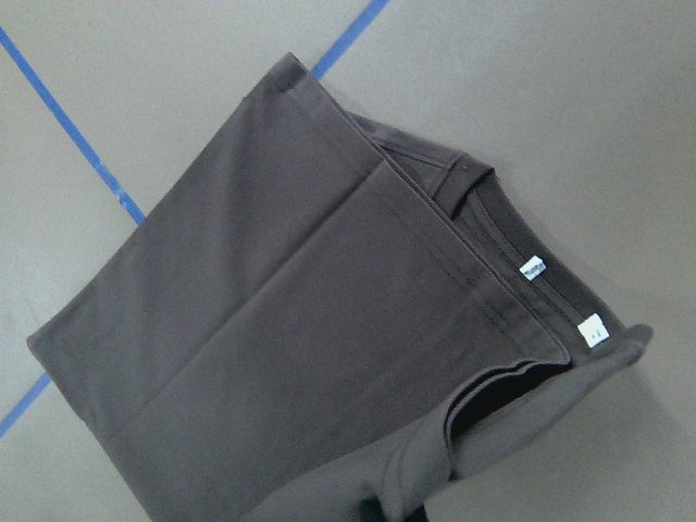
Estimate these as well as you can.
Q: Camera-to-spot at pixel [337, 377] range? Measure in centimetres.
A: It's roughly 33.4 cm from the lens.
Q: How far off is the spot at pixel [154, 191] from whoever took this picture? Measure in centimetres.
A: About 39.2 cm from the camera.
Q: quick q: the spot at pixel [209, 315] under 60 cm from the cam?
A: Yes.
